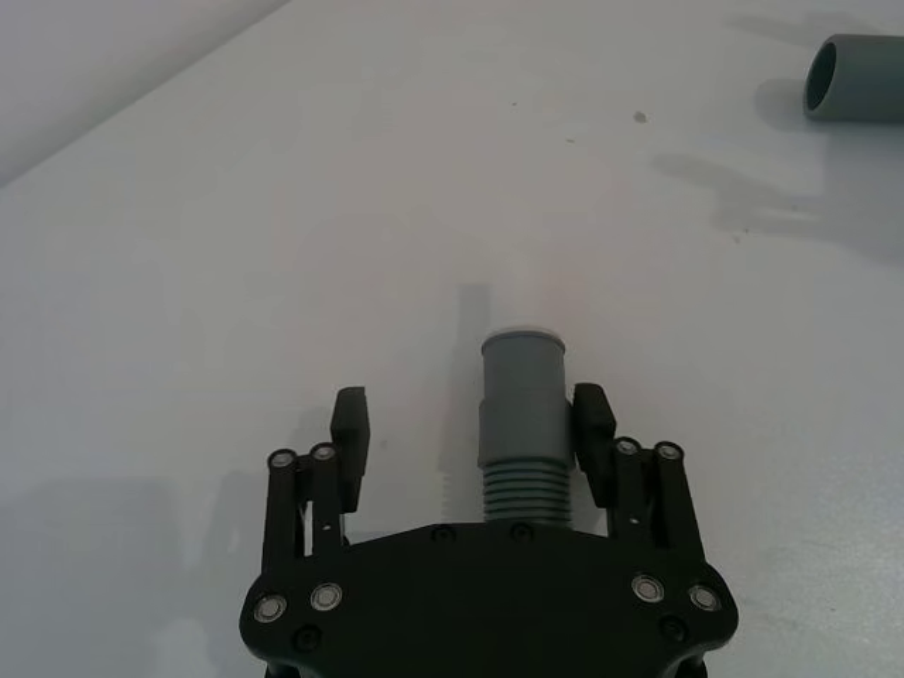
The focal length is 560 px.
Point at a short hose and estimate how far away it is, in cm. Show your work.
Pixel: (526, 439)
Edges: (479, 428), (569, 428)
Size in pixels = 569 − 479 = 90 px
Actual size ≈ 2.5 cm
Depth = focal length × actual size ÷ size in pixels = 560 × 2.5 ÷ 90 = 15.6 cm
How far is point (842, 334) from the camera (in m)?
0.186
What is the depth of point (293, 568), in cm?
10.5
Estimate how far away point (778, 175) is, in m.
0.214
